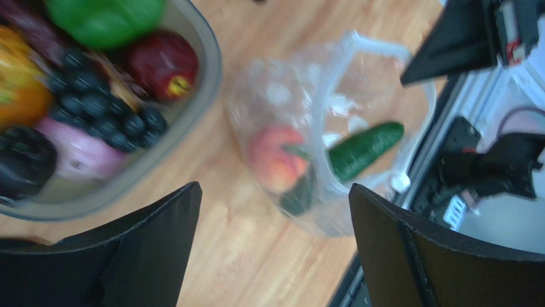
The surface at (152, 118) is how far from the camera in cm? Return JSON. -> {"value_cm": 24.5}
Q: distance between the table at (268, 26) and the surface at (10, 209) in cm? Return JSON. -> {"value_cm": 34.6}
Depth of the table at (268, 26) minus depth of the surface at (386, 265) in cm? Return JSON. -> {"value_cm": 28.5}
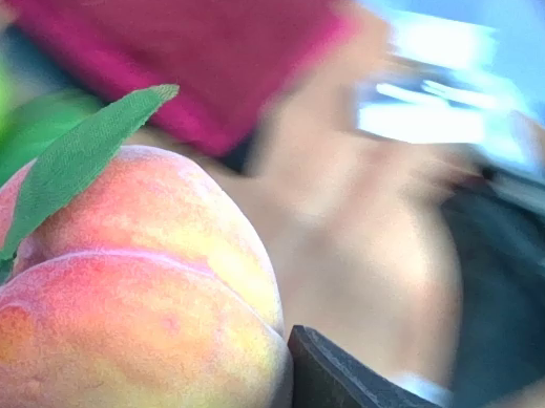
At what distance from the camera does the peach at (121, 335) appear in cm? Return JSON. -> {"value_cm": 10.7}
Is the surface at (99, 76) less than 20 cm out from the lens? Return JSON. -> {"value": false}
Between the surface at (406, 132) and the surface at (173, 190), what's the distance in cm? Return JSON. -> {"value_cm": 20.8}
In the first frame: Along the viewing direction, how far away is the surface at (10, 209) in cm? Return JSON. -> {"value_cm": 22.7}
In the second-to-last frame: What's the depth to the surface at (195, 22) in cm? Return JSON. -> {"value_cm": 27.6}
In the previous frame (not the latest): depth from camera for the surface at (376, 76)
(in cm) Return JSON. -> {"value_cm": 44.5}
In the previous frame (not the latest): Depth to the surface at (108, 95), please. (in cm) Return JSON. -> {"value_cm": 22.2}
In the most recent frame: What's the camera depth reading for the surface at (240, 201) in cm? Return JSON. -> {"value_cm": 53.7}
